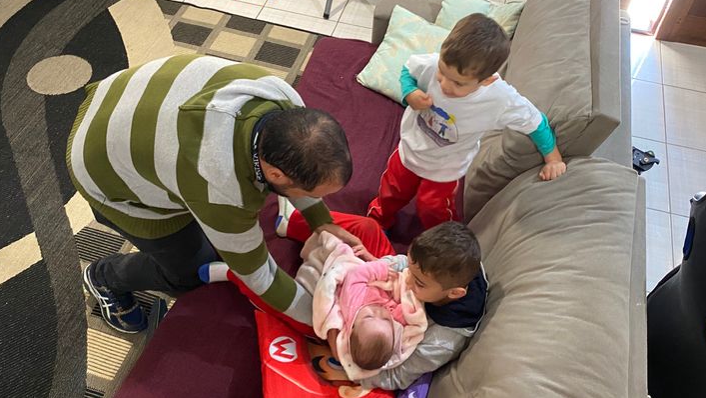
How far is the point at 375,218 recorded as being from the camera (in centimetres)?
180

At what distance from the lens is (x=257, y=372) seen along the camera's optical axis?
146 cm

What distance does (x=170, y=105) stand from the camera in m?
1.13

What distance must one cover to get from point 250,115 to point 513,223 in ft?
2.51

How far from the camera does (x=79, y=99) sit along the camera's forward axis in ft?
8.28

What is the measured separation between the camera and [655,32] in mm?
3260

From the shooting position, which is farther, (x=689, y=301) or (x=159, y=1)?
(x=159, y=1)

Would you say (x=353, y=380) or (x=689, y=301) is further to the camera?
(x=353, y=380)

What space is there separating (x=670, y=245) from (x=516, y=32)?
4.00ft

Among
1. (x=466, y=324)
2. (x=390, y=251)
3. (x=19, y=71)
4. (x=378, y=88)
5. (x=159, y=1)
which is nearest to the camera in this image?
(x=466, y=324)

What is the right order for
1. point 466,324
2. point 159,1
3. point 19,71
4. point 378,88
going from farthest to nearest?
point 159,1, point 19,71, point 378,88, point 466,324

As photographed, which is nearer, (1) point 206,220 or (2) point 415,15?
(1) point 206,220

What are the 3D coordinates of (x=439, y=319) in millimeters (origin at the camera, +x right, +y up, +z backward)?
(220, -304, -1351)

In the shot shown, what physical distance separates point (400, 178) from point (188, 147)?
2.57ft

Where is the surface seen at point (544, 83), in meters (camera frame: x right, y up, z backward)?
(0.56, 0.34, -1.56)

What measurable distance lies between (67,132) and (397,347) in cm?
187

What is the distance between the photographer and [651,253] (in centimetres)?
232

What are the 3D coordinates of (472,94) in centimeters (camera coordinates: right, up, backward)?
(32, 28, -142)

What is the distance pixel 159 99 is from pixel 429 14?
1519 millimetres

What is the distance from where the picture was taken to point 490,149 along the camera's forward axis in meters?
1.67

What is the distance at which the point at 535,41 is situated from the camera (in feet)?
5.62

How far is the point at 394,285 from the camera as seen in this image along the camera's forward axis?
4.83 feet

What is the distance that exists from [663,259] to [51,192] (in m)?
2.61
